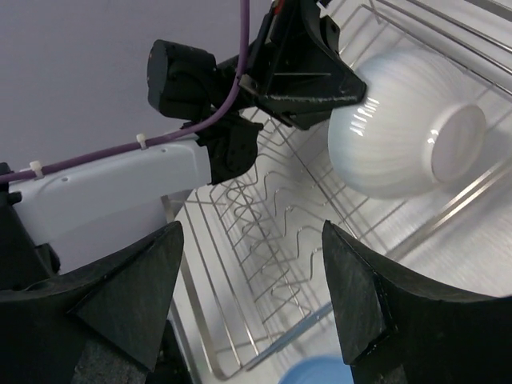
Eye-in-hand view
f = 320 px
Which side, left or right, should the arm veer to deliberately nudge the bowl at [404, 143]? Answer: right
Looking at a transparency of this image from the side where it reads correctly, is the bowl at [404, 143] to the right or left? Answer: right
